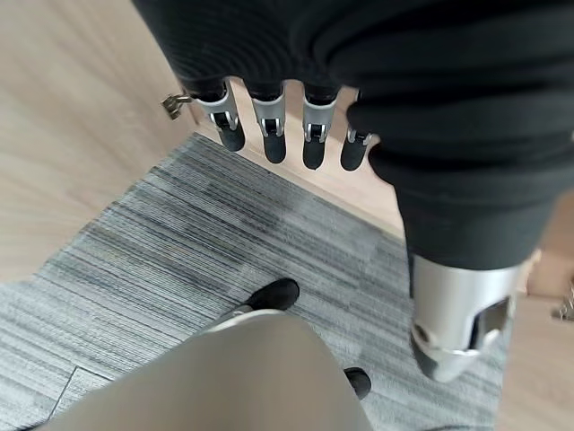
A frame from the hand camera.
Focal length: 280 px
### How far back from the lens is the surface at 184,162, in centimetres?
57.1

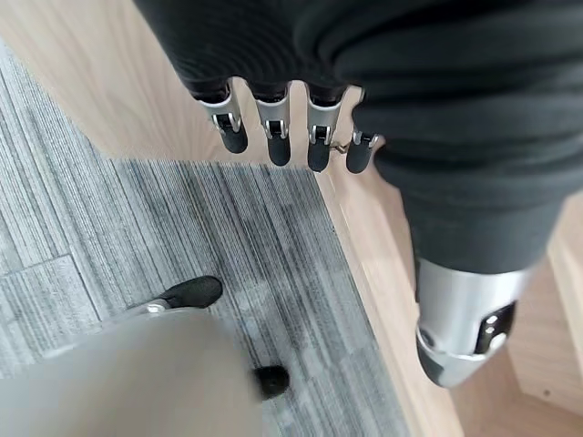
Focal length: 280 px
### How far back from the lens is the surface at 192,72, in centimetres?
7.8

